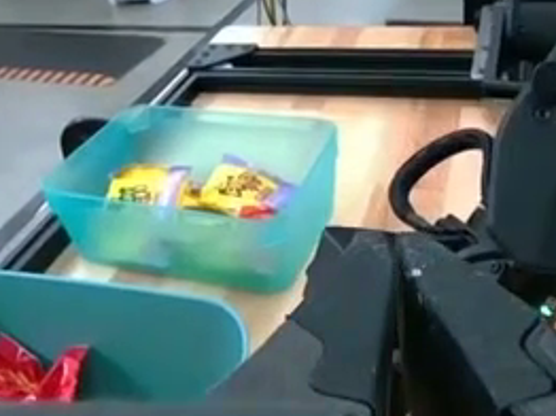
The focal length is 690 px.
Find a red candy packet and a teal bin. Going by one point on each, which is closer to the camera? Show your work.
Red candy packet: at (11, 380), depth ≈ 36.0 cm
Teal bin: at (247, 253), depth ≈ 43.7 cm
Depths: 36.0 < 43.7
Closer to the camera: red candy packet
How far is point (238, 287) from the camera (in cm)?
45.8
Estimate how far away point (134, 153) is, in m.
0.556
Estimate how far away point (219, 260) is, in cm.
44.8
